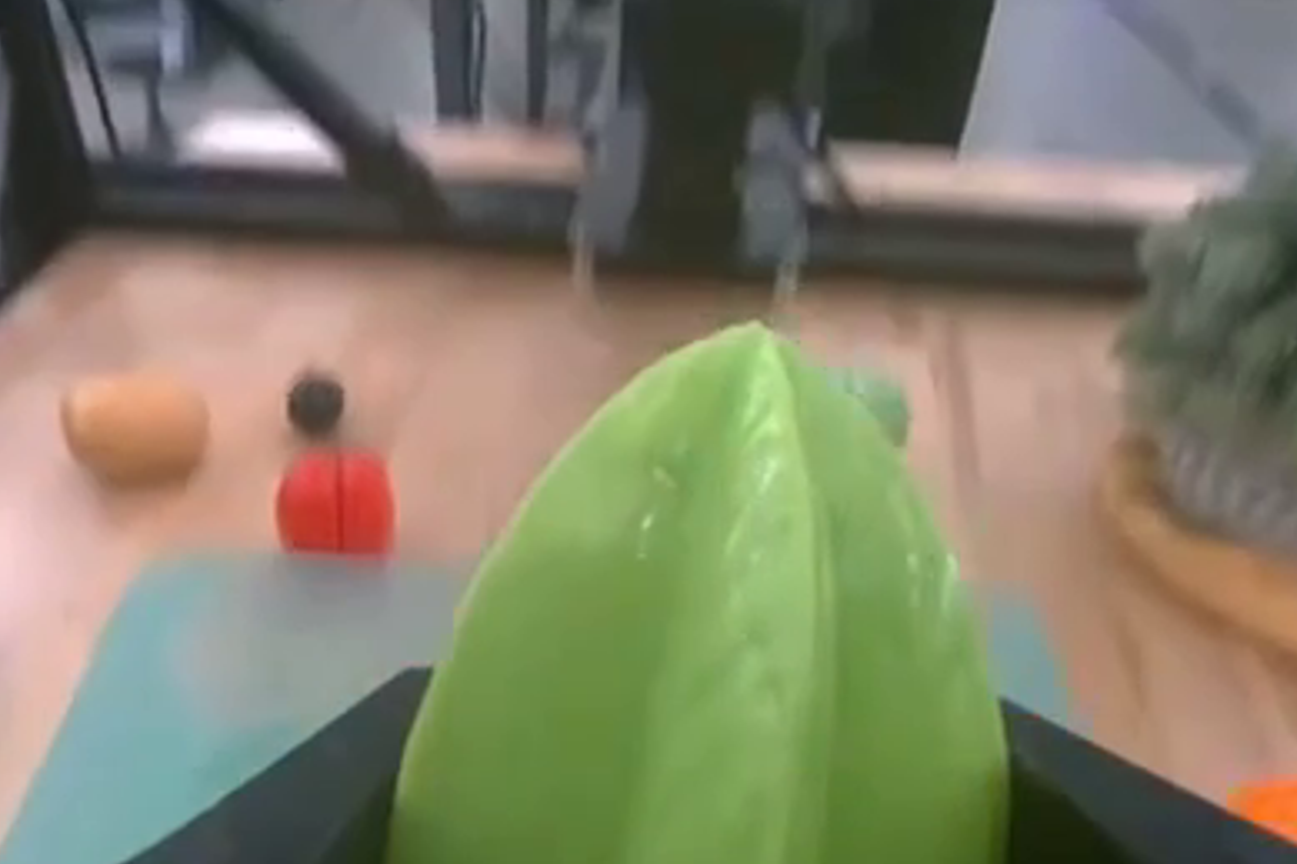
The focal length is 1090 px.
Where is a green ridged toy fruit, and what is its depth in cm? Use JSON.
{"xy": [701, 768], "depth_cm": 8.0}
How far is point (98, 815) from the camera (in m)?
0.269
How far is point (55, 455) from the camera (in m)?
0.461
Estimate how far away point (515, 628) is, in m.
0.086
